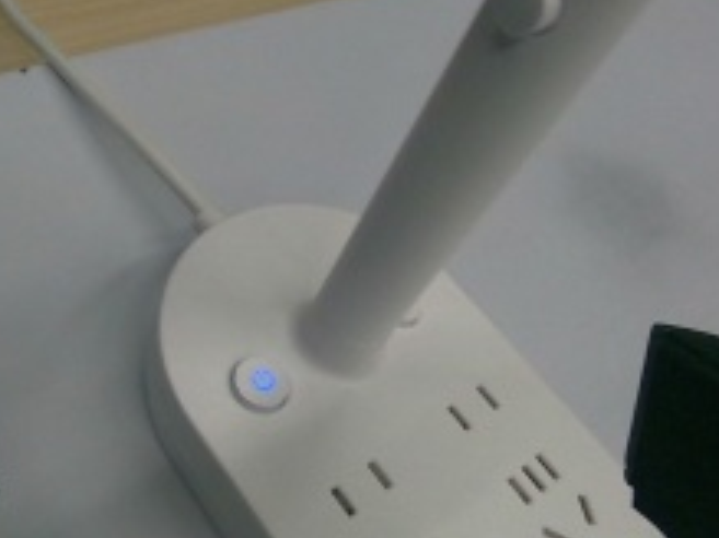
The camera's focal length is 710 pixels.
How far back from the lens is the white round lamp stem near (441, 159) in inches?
5.5 in, roughly.

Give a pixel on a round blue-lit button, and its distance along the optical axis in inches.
(261, 382), 7.1 in

